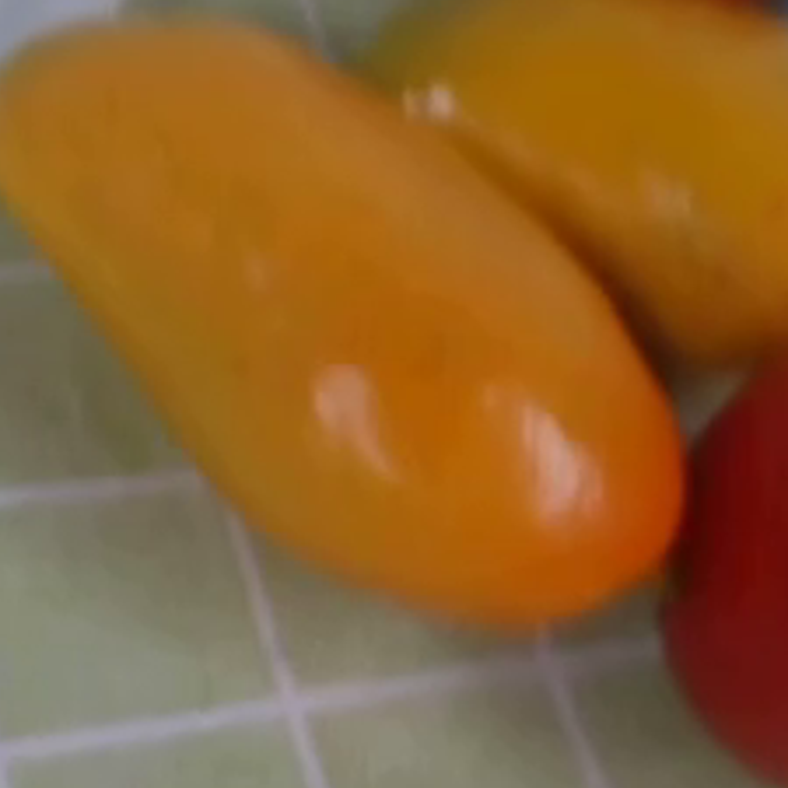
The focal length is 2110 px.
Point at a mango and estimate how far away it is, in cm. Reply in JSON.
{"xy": [404, 383], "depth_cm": 29.0}
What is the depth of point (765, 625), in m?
0.306
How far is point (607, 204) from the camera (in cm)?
33.8
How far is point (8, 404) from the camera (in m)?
0.324
